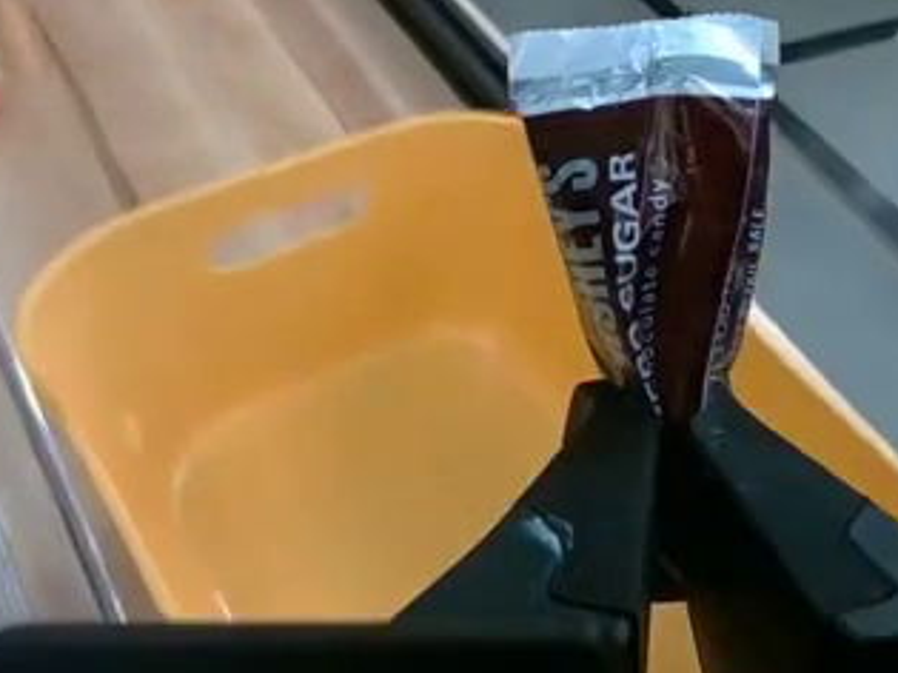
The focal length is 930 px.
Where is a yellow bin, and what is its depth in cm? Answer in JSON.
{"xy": [354, 386], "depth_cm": 28.3}
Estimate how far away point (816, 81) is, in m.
2.008
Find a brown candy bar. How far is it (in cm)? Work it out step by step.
Position in the image: (662, 223)
Opposite edges: (642, 24), (642, 389)
Size in pixels = 389 - 24 = 365 px
Real size: about 3.8 cm
Distance from the camera = focal length * real size / size in pixels = 930 * 3.8 / 365 = 9.7 cm
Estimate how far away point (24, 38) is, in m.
0.377
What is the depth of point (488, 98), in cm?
38.0
